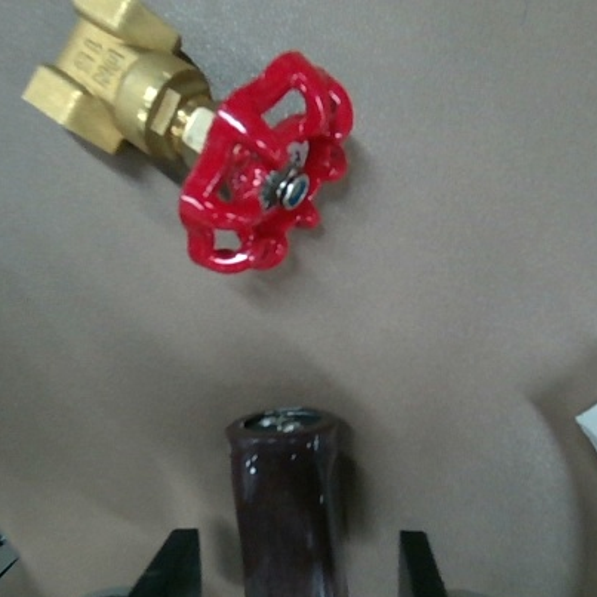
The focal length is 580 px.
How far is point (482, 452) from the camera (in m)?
0.171
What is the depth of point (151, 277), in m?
0.163
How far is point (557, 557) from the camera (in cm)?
17.7
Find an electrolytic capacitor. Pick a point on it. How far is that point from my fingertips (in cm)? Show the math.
Where the fingertips would meet: pixel (297, 578), depth ≈ 16.4 cm
Electrolytic capacitor: pixel (286, 525), depth ≈ 14.6 cm
Ahead = object depth - fingertip depth = 14.6 - 16.4 = -1.8 cm
Right of the fingertips ≈ -0.2 cm
Down from the fingertips ≈ -2.1 cm
Total distance = √(ahead² + right² + down²) = √((-1.8)² + (-0.2)² + (-2.1)²) = 2.8 cm
